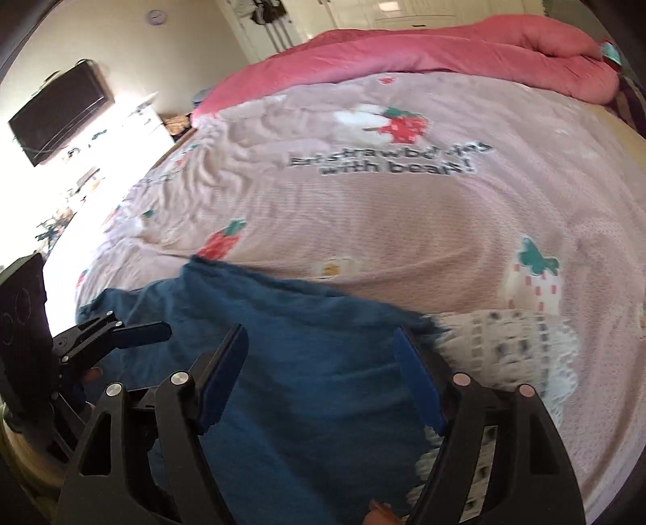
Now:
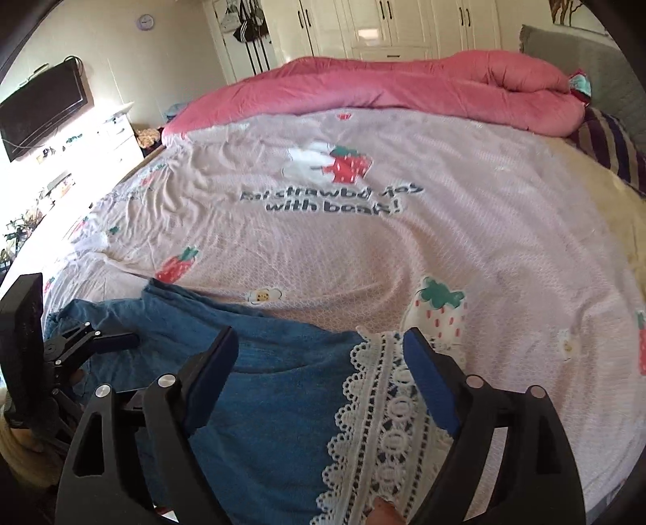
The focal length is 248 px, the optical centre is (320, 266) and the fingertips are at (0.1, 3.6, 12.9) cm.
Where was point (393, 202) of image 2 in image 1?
[463, 162]
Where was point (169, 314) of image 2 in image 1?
[212, 297]
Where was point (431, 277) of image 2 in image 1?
[529, 239]
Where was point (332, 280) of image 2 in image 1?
[413, 246]
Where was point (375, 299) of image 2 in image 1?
[467, 265]
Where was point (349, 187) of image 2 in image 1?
[411, 147]
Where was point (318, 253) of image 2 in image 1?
[392, 216]
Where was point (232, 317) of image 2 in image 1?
[289, 297]
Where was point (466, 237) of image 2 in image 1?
[546, 199]
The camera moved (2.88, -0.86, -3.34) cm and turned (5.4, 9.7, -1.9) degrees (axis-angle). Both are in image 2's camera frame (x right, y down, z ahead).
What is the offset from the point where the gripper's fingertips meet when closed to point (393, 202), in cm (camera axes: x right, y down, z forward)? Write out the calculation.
Same point in image 1: (463, 162)
Lens distortion: too large to triangulate
Depth by eye ~ 27.2 cm
Right of the camera ~ 8.4 cm
Down from the camera ~ -7.3 cm
Offset = (right, down, depth) - fingertips = (8.4, -7.3, 27.2) - (0.1, 3.6, 12.9) = (8.3, -10.9, 14.3) cm
Is that point where the fingertips would close? no
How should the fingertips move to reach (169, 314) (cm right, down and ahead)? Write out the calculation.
Same point in image 1: (212, 297)
Lens distortion: too large to triangulate
Depth by eye ~ 20.3 cm
Right of the camera ~ -14.6 cm
Down from the camera ~ 4.7 cm
Offset = (right, down, depth) - fingertips = (-14.6, 4.7, 20.3) - (0.1, 3.6, 12.9) = (-14.7, 1.1, 7.4) cm
Is that point where the fingertips would close? no
